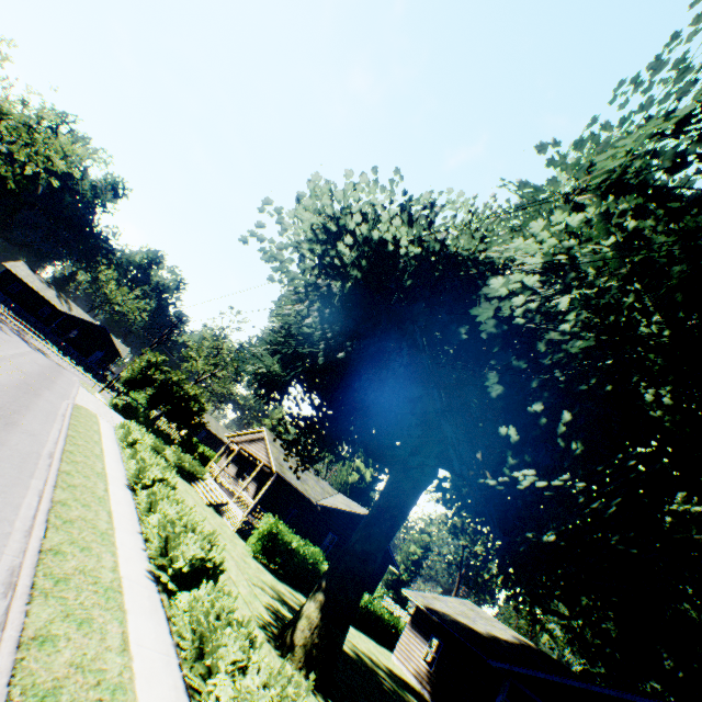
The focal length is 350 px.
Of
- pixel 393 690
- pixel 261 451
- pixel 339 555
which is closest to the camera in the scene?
pixel 339 555

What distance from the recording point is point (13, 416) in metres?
13.1

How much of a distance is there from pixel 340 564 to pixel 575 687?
9.44 meters

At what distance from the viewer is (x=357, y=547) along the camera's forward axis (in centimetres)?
1262

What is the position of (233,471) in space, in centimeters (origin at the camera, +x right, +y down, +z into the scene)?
(-1292, 1316, 3847)

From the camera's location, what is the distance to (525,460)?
8.67 metres

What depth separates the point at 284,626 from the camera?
12.4 metres

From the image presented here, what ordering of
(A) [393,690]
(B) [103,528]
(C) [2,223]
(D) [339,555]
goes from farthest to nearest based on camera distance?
(C) [2,223]
(A) [393,690]
(D) [339,555]
(B) [103,528]

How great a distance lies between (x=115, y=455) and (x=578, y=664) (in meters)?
66.1

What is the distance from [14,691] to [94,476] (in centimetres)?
1047

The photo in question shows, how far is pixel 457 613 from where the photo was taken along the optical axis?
23.2m

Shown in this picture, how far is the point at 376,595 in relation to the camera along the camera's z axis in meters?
55.8

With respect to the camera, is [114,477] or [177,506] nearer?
[177,506]

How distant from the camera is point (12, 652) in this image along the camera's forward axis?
15.3 feet

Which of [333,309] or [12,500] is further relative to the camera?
[333,309]

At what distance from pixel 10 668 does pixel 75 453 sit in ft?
37.8

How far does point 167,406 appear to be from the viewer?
3919 centimetres

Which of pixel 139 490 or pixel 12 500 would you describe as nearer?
pixel 12 500

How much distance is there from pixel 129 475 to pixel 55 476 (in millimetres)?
5225

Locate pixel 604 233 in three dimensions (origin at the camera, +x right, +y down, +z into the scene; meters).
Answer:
(4.46, -2.07, 6.16)

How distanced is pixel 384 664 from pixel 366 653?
1.68 m

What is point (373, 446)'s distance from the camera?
652 inches

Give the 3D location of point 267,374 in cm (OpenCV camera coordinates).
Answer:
(-376, 106, 1571)
